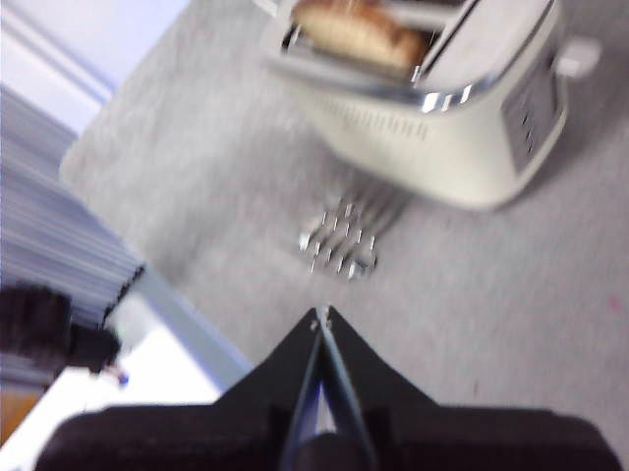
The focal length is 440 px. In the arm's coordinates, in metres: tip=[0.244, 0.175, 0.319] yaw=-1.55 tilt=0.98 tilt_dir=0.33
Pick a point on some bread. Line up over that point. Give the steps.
Bread: pixel (350, 28)
Going straight down, the gripper lands at: (471, 448)
Offset right in the image ≈ -0.017 m
Offset up in the image ≈ 0.265 m
Image right, in the arm's axes = (cos(yaw), sin(yaw)) = (cos(-1.55), sin(-1.55)) = (0.021, -1.000)
Image up, in the arm's axes = (-sin(yaw), cos(yaw)) = (1.000, 0.021)
Move = offset right × image right + offset up × image up = -0.017 × (0.021, -1.000) + 0.265 × (1.000, 0.021) = (0.265, 0.023) m
Goal = tip + move = (0.244, 0.175) + (0.265, 0.023) = (0.509, 0.198) m
Length of the move = √(0.265² + 0.023²) = 0.266 m
Lined up already (within 0.02 m)? 0.266 ≥ 0.02, so no
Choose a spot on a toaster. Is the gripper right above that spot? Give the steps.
Toaster: pixel (459, 130)
Going straight down, the gripper lands at: (471, 448)
Offset right in the image ≈ 0.043 m, ignoring height (the point only appears left of the landing spot because of the viewpoint)
Offset up in the image ≈ 0.193 m
Image right, in the arm's axes = (cos(yaw), sin(yaw)) = (cos(-1.55), sin(-1.55)) = (0.021, -1.000)
Image up, in the arm's axes = (-sin(yaw), cos(yaw)) = (1.000, 0.021)
Move = offset right × image right + offset up × image up = 0.043 × (0.021, -1.000) + 0.193 × (1.000, 0.021) = (0.194, -0.039) m
Goal = tip + move = (0.244, 0.175) + (0.194, -0.039) = (0.438, 0.136) m
Length of the move = √(0.194² + (-0.039)²) = 0.198 m
Lined up (within 0.02 m)? 0.198 ≥ 0.02, so no
